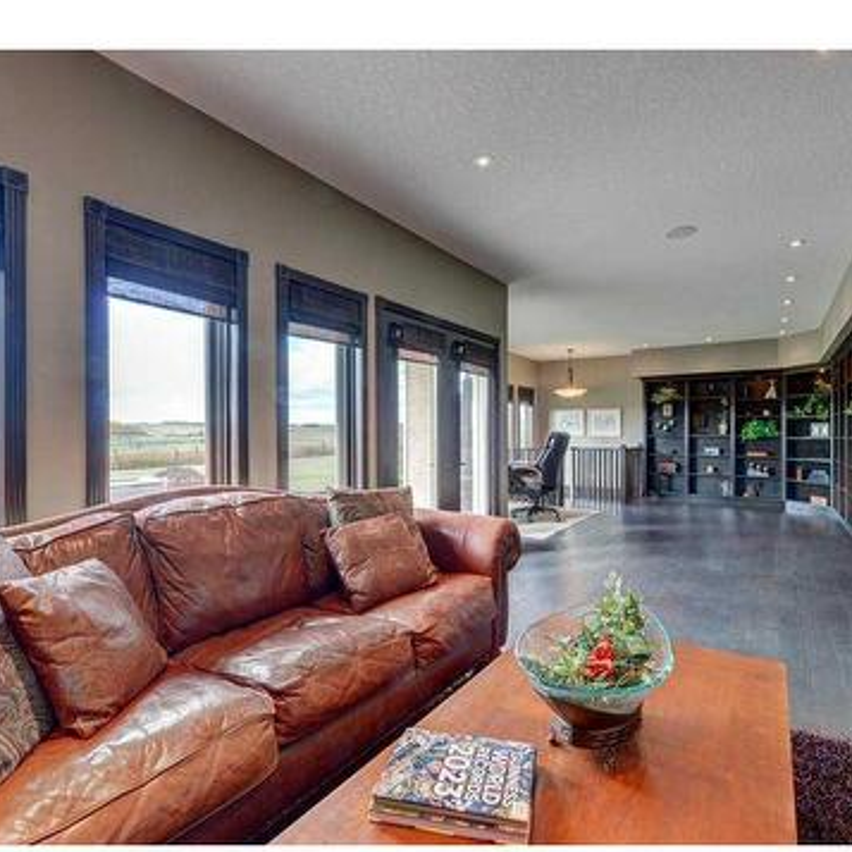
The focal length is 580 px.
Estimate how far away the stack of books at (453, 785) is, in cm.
111.6
